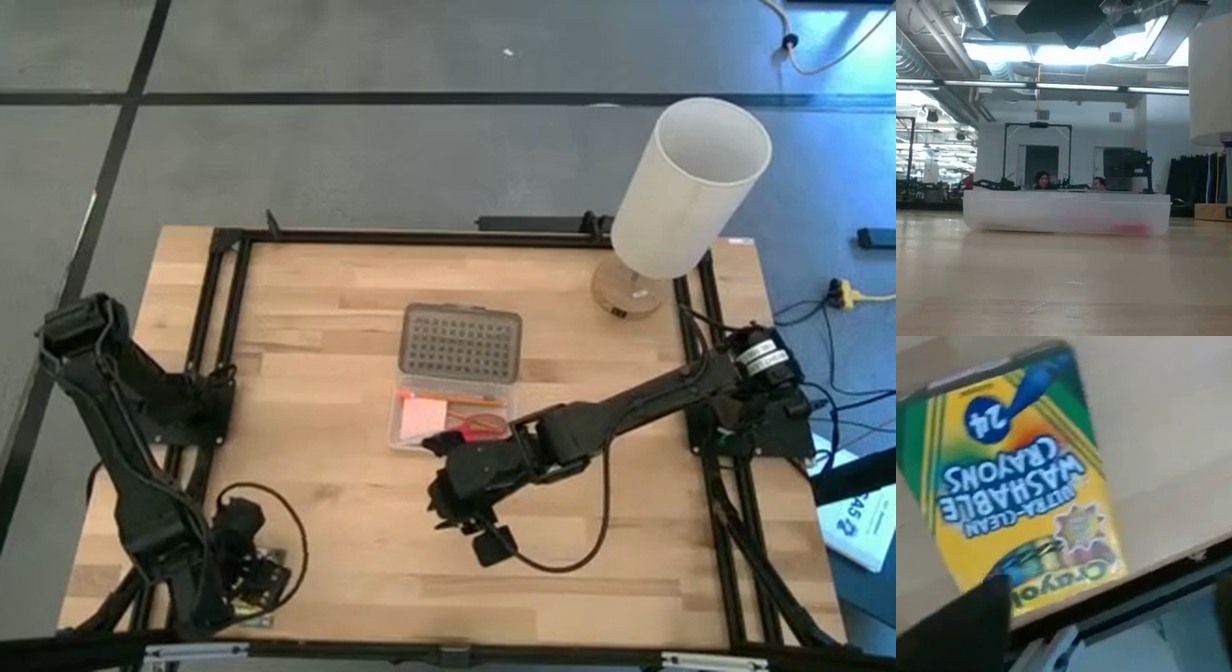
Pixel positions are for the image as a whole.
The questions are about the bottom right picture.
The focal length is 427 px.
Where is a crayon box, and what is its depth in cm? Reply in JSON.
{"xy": [1008, 478], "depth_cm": 16.0}
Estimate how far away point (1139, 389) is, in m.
0.187
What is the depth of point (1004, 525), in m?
0.168
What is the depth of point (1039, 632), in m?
0.235
